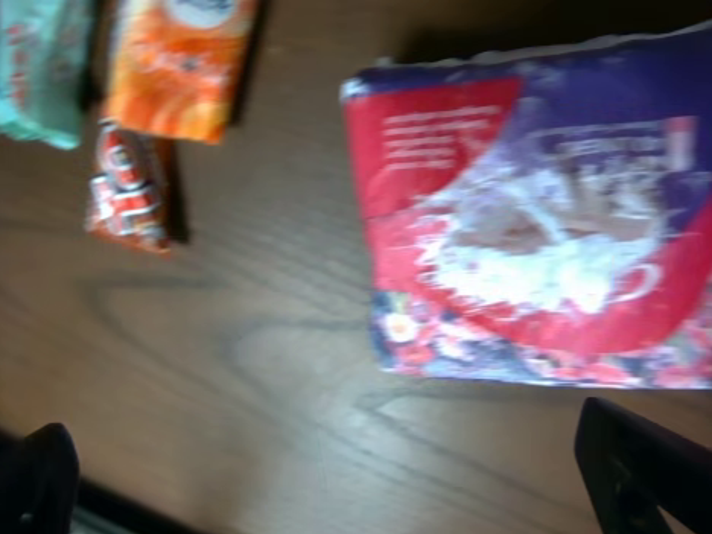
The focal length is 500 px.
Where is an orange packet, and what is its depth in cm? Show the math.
Position in the image: (183, 37)
Edge pixels: (114, 56), (238, 72)
Size in the image = √((238 − 114)² + (72 − 56)²) = 125 px
Actual size ≈ 5.3 cm
Distance from the camera = focal length × actual size ÷ size in the image = 500 × 5.3 ÷ 125 = 21.2 cm
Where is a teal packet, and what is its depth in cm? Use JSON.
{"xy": [34, 35], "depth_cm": 23.0}
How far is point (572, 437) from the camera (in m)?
0.250
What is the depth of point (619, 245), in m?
0.160
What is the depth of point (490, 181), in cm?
17.0
